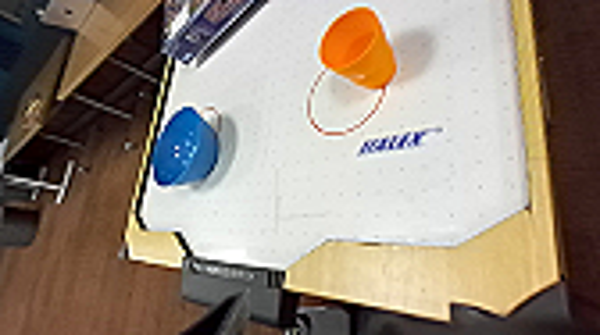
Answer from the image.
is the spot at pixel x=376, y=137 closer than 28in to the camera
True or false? True.
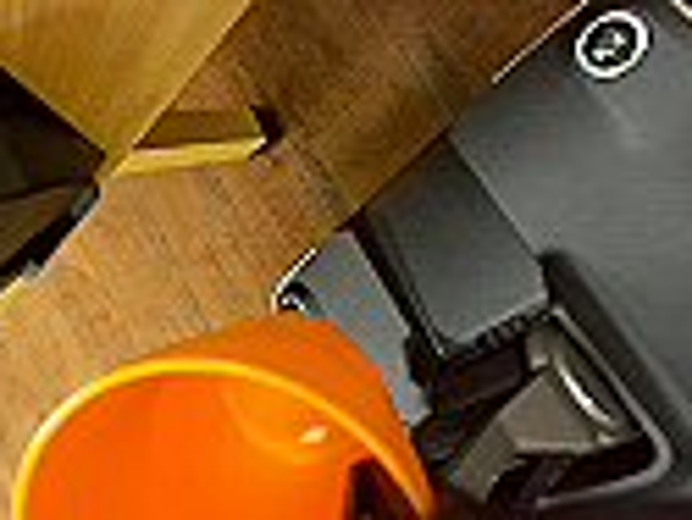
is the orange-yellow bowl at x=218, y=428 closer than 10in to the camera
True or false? True.
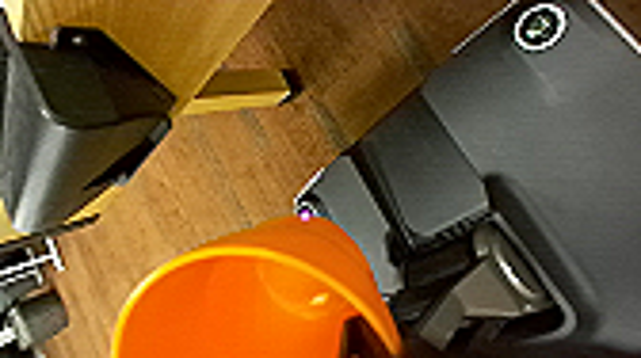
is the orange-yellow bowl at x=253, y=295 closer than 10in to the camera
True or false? True.
